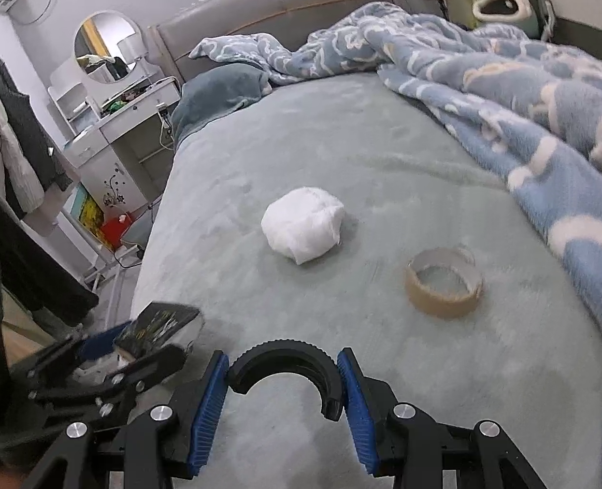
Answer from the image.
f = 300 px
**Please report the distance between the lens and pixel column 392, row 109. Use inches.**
That's 18.2 in.

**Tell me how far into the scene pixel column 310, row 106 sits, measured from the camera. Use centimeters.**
62.4 cm, roughly.

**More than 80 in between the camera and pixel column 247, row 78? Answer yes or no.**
no

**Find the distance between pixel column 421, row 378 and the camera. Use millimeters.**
143 mm, roughly.

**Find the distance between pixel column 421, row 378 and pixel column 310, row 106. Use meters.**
I'd say 0.619 m.

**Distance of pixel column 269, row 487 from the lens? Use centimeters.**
It's 11.7 cm away.

